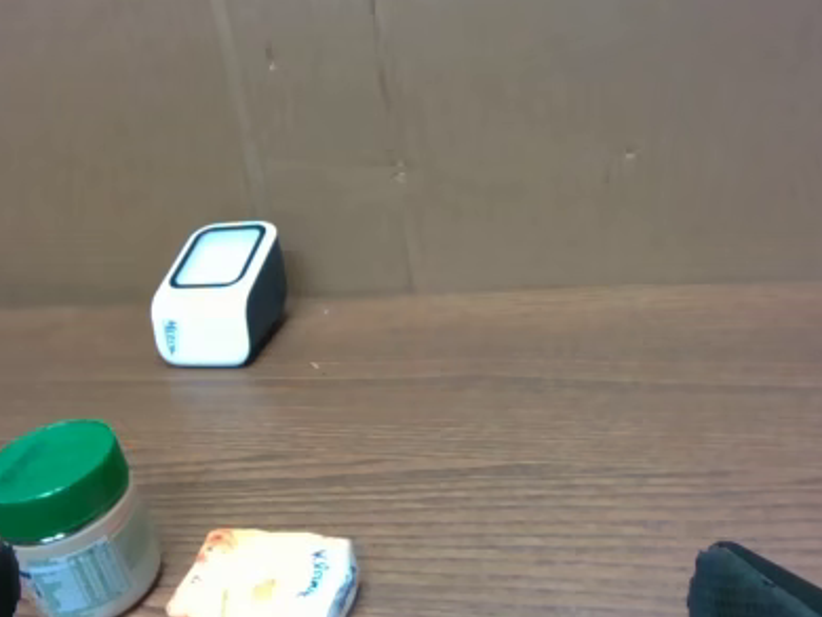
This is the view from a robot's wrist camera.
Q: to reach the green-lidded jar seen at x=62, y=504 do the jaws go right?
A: no
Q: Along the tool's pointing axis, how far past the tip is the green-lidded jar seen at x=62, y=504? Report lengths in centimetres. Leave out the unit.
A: 17.2
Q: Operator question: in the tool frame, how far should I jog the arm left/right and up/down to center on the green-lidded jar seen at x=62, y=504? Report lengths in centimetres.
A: left 13.8; down 13.0
